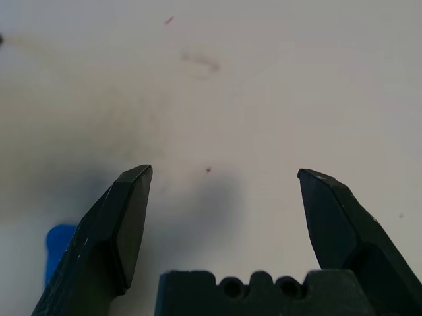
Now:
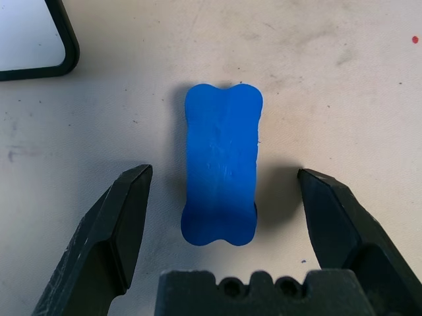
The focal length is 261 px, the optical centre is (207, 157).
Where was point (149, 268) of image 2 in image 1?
out of view
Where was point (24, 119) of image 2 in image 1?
out of view
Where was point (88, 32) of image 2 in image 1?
out of view
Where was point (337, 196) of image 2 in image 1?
on the gripper
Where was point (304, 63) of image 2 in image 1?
hidden
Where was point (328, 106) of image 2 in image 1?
hidden
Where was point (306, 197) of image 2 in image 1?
on the gripper
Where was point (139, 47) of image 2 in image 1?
out of view
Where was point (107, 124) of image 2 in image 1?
out of view
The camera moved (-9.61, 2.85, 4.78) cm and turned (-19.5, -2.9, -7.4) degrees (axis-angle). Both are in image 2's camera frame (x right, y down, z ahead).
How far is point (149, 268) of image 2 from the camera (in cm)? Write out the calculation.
In image 1: out of view, so can't triangulate
Estimated depth ≈ 11.9 cm
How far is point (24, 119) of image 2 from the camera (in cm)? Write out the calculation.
In image 1: out of view, so can't triangulate
Estimated depth ≈ 12.6 cm
